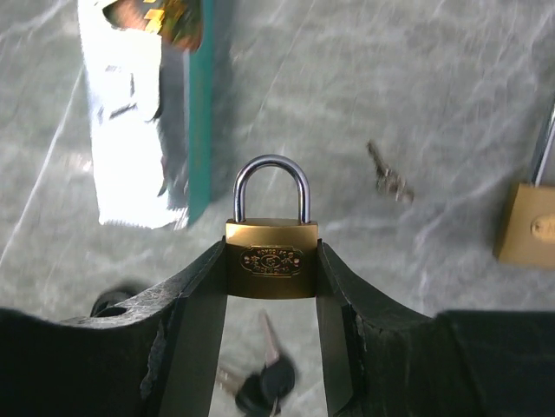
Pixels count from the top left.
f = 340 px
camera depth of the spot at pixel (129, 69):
0.145 m
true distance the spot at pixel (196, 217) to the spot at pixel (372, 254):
0.106 m
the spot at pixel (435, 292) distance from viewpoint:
0.212 m
